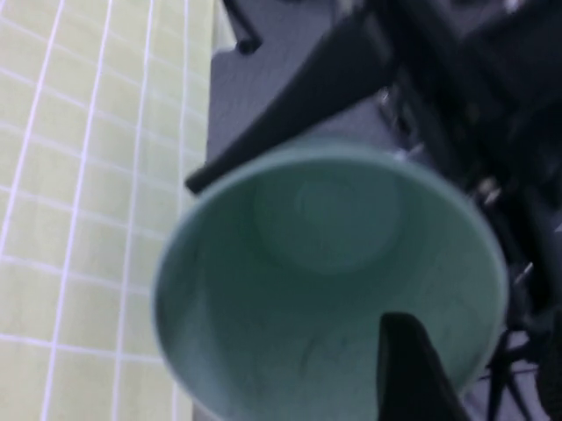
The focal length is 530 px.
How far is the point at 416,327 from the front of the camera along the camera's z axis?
0.10 meters

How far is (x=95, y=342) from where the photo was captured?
287 millimetres

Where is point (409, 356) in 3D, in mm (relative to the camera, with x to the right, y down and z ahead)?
(22, 24, 91)

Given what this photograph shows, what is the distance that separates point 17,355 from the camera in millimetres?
259

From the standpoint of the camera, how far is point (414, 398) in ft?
0.26

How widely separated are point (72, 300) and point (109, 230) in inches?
2.08

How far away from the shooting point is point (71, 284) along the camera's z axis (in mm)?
295

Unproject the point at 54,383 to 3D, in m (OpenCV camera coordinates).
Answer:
(-0.112, 0.083, 0.264)

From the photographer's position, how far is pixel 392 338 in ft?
0.33

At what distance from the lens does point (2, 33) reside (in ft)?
1.15

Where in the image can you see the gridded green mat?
(79, 175)

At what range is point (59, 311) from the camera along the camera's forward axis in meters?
0.28

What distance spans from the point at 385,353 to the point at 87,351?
0.749 ft

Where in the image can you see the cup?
[326,290]

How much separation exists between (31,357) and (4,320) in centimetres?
2.2
